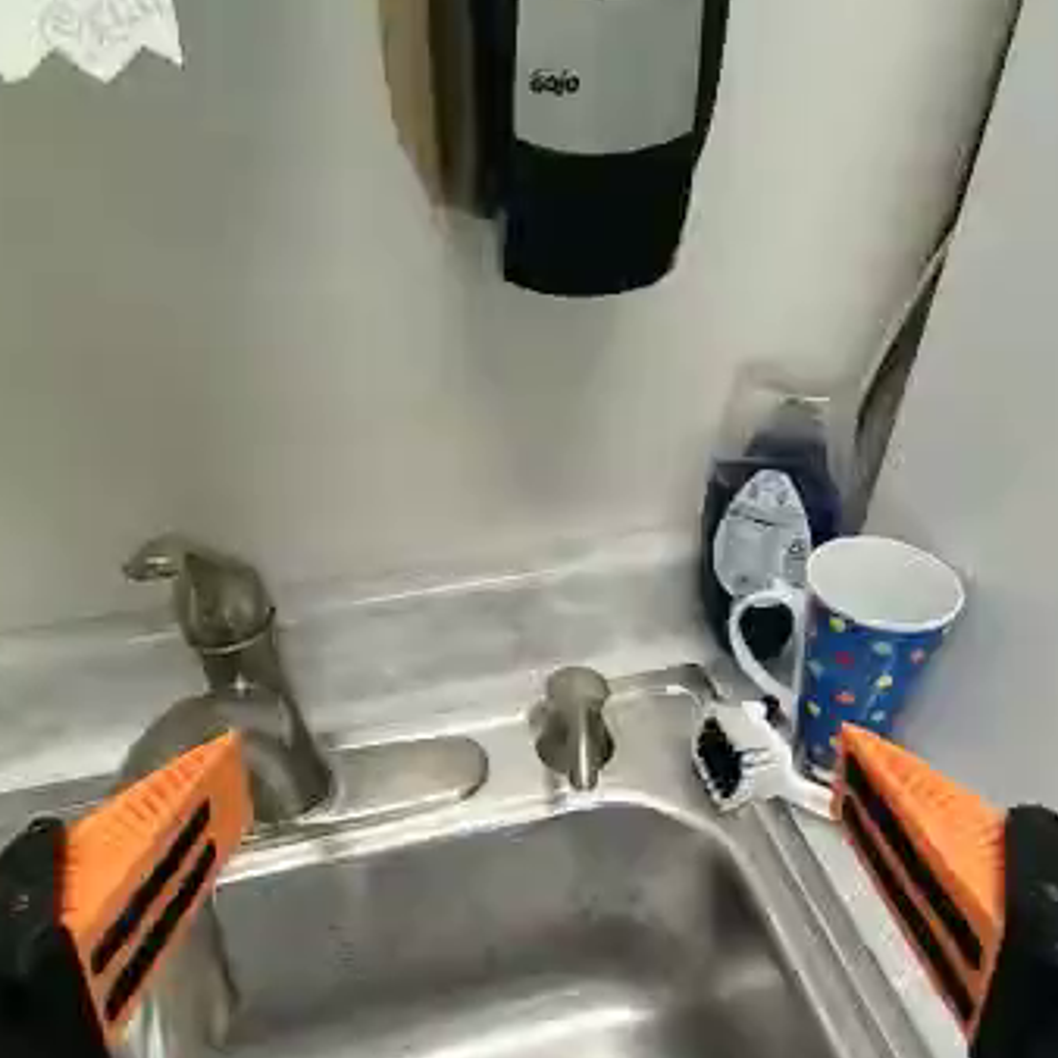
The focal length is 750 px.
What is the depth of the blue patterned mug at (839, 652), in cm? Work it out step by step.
True span ≈ 13.3 cm
Edges: (774, 693), (957, 578)
Span in the image = √((957 - 774)² + (693 - 578)²) = 216 px
Distance from the camera = focal length · true span / span in the image = 750 · 13.3 / 216 = 46.2 cm
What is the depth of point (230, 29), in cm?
33.4
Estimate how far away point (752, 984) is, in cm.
45.4
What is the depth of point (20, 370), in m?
0.40
